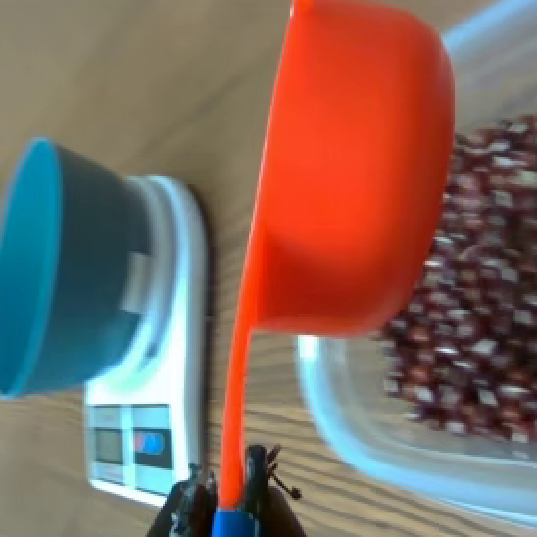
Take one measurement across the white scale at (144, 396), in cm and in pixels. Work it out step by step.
Physical size ≈ 21.2 cm
Edge pixels: (139, 500), (153, 177)
Apparent size = √((153 - 139)² + (500 - 177)²) = 323 px
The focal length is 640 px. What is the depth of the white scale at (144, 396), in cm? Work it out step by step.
Distance = focal length · physical size / apparent size = 640 · 21.2 / 323 = 42.0 cm
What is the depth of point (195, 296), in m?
0.39
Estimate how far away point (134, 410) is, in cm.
42.2
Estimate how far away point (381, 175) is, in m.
0.09
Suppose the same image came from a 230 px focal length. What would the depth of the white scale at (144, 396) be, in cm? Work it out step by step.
Distance = focal length · physical size / apparent size = 230 · 21.2 / 323 = 15.1 cm
